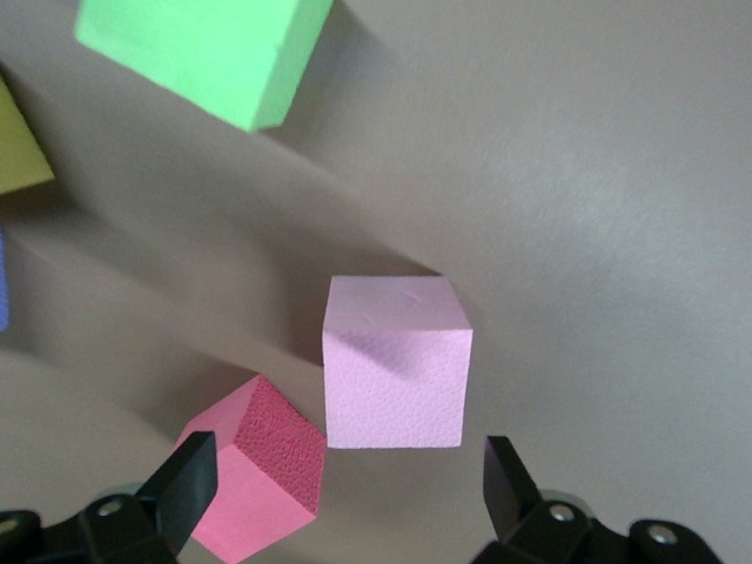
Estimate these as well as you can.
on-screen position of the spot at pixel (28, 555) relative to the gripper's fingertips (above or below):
below
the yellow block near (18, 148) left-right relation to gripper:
left
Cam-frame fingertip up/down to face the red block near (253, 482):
down
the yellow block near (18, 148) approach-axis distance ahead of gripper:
1.9 inches
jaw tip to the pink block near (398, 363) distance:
1.7 inches
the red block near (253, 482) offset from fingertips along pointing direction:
2.0 inches
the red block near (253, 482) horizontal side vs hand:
left
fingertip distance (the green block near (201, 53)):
5.8 inches
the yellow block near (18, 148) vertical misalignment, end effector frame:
up by 4.7 inches
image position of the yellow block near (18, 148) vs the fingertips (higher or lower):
higher
